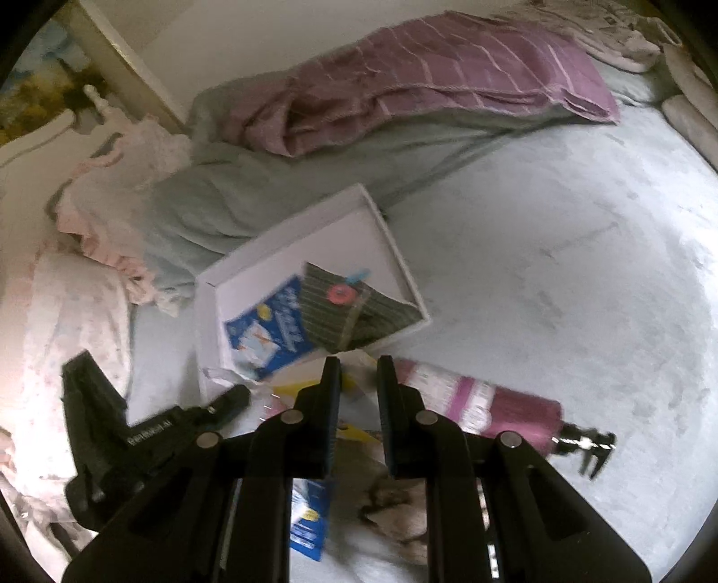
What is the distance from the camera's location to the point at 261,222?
1.166 feet

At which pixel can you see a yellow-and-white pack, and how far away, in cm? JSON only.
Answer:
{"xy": [356, 403], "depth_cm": 12.5}

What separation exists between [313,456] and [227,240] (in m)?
0.377

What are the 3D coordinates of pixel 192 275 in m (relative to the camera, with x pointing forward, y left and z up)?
(0.403, 0.274, 0.035)

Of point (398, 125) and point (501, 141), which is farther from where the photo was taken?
point (501, 141)

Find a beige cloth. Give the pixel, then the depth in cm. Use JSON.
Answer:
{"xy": [395, 497], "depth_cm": 16.7}

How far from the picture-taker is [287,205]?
34.0cm

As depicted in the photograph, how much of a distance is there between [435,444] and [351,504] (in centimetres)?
20.3

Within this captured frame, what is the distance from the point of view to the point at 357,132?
290 mm

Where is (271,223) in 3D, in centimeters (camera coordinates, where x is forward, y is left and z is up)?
(35.4, 11.5, 9.9)

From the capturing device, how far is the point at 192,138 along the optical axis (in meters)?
0.562

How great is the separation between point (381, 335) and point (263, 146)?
304 mm

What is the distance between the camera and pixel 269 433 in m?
0.068

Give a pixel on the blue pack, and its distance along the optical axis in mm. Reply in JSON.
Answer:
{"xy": [265, 331], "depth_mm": 319}

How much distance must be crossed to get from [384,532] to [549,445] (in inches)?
5.01

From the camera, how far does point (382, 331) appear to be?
23.5 centimetres

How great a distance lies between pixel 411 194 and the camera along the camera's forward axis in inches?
13.57

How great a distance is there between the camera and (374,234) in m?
0.322

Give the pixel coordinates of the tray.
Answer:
(385,233)

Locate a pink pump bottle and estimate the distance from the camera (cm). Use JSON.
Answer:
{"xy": [476, 402], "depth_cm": 16.5}

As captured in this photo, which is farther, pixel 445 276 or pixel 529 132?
pixel 529 132

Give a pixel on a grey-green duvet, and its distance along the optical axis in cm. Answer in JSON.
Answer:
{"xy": [225, 211], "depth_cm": 35.6}

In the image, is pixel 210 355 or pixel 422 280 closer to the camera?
pixel 422 280
